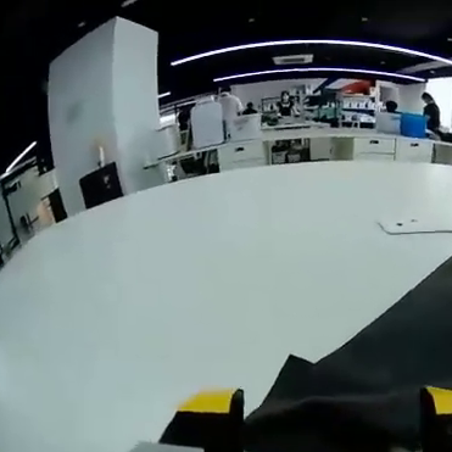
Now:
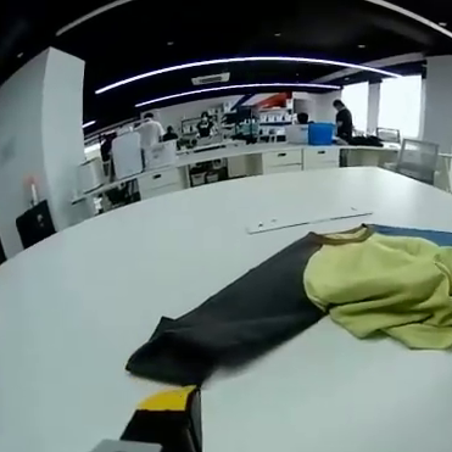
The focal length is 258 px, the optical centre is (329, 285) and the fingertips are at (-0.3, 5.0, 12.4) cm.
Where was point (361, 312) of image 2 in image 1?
out of view
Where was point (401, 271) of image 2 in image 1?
out of view
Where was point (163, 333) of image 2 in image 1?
[311, 400]
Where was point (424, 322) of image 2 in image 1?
out of view
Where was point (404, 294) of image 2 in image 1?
out of view
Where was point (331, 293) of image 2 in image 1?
out of view
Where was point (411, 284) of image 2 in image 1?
out of view
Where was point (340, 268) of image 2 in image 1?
out of view
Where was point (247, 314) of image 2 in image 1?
[425, 367]
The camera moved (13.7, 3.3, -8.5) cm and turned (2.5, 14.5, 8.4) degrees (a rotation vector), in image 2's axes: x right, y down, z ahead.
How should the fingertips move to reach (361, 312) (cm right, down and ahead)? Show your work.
Match in image 1: out of view, so can't triangulate
Estimated depth ~ 29.4 cm
Right of the camera = (x - centre x) * depth / focal length = (361 - 329) * 29.4 / 258 = 3.6 cm
Down from the camera = (y - centre y) * depth / focal length = (312 - 285) * 29.4 / 258 = 3.1 cm
From the fingertips = (right, down, depth) - fingertips = (3.6, 3.1, 29.4) - (-0.3, 5.0, 12.4) = (3.9, -1.9, 17.0) cm
If I closed now, would that point be between the fingertips? no
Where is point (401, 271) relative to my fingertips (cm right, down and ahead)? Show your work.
Match in image 1: out of view, so can't triangulate
Estimated depth ~ 30.1 cm
Right of the camera ~ 8.6 cm
Down from the camera ~ -1.7 cm
From the fingertips = (right, down, depth) - fingertips = (8.6, -1.7, 30.1) - (-0.3, 5.0, 12.4) = (8.9, -6.7, 17.7) cm
If I closed now, would that point be between the fingertips? no
